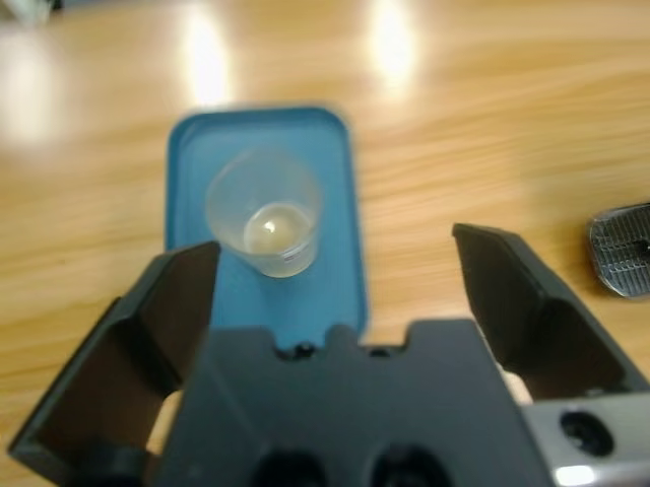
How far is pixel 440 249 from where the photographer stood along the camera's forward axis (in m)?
0.280

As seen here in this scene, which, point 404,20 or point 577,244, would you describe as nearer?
point 577,244

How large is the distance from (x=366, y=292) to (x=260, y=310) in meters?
0.094

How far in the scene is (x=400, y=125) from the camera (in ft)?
0.992

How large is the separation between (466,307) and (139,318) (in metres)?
0.261

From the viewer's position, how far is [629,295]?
25.1 centimetres

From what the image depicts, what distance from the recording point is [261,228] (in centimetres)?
27.1

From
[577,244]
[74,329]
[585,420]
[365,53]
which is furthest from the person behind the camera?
[365,53]

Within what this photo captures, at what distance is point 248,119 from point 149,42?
0.144 metres

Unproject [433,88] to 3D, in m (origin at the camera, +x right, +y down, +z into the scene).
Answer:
(0.105, -0.181, 0.311)

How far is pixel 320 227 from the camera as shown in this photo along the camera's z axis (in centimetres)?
27.9

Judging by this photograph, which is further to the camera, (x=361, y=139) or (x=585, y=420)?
(x=361, y=139)

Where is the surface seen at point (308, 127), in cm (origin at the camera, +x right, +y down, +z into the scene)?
(-2.3, -13.4, 29.7)

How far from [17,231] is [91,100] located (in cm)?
14.5

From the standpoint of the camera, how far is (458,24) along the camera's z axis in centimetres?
32.8

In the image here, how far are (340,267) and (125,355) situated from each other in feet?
0.687

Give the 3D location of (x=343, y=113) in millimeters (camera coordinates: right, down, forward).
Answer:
(12, -151, 303)

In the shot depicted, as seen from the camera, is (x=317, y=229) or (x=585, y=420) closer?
(x=585, y=420)

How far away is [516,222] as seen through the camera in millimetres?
286

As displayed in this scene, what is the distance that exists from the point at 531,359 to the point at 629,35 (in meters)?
0.500

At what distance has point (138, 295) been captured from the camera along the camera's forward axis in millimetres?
78

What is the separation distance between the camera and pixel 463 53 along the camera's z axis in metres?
0.321

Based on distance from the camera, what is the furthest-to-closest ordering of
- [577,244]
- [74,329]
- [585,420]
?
[577,244]
[74,329]
[585,420]
